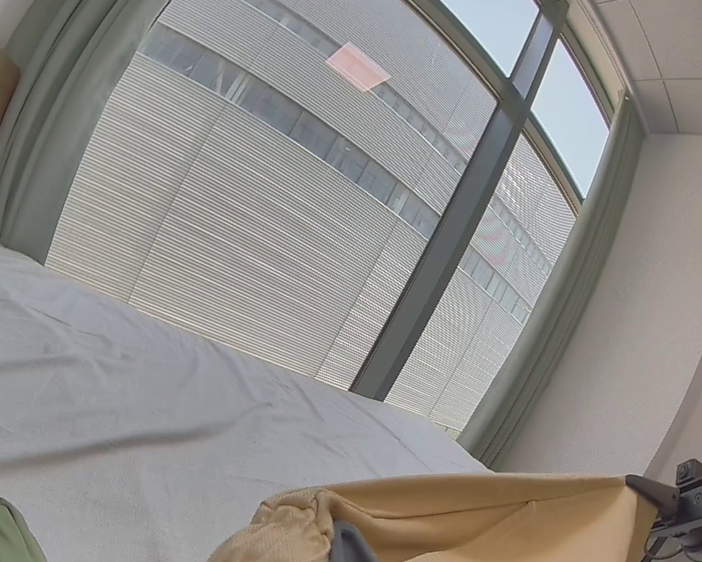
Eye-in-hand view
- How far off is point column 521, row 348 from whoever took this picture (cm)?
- Close to 175.6 centimeters.
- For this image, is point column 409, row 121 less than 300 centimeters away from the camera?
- Yes.
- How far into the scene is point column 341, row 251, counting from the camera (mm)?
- Looks like 1371 millimeters.
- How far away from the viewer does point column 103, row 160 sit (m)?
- It's roughly 0.881 meters from the lens.
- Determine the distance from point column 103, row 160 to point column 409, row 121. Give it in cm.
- They're about 117.0 centimeters apart.
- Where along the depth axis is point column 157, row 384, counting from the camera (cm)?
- Point column 157, row 384 sits about 53.9 centimeters away.
